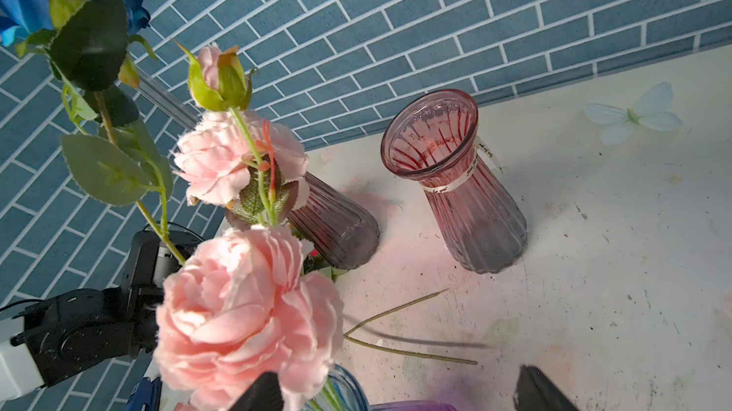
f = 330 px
If a grayscale depth render shows close things white and distant things black, which would be blacker, the reddish vase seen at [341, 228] or the pink rose seen at [246, 318]?
Answer:
the reddish vase
In a depth map coloured red for near and blue for far, would the reddish vase be bluer than the pink rose seen at [246, 318]?
Answer:
yes
